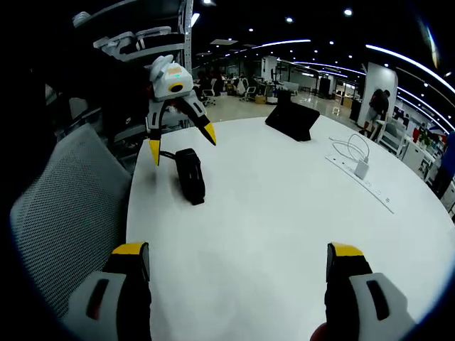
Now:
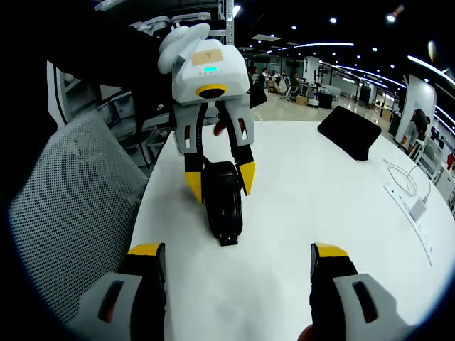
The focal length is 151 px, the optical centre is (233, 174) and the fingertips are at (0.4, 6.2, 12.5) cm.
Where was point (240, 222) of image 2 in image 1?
[203, 185]
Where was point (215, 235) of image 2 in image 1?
[187, 198]
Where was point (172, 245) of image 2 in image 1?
[157, 221]
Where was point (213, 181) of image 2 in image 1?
[181, 158]
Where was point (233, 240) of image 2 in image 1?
[201, 199]
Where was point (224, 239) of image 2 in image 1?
[194, 203]
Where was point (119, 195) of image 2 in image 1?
[108, 194]
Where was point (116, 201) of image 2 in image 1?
[106, 199]
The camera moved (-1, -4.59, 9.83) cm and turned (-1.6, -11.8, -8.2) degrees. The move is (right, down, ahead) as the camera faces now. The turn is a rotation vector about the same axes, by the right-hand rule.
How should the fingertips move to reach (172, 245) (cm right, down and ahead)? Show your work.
In image 1: (157, 221)
Lens distortion: too large to triangulate
Estimated depth: about 18.5 cm
Right of the camera: about -8.6 cm
Down from the camera: about 10.0 cm
From the fingertips = (right, down, depth) - fingertips = (-8.6, 10.0, 18.5) - (0.4, 6.2, 12.5) = (-9.0, 3.8, 6.0) cm
Would the fingertips close on that exact spot? no
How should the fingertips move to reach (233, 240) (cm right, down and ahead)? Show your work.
In image 1: (201, 199)
Lens distortion: too large to triangulate
Estimated depth: about 18.5 cm
Right of the camera: about 0.0 cm
Down from the camera: about 8.6 cm
From the fingertips = (right, down, depth) - fingertips = (0.0, 8.6, 18.5) - (0.4, 6.2, 12.5) = (-0.4, 2.4, 6.0) cm
Would the fingertips close on that exact spot? no
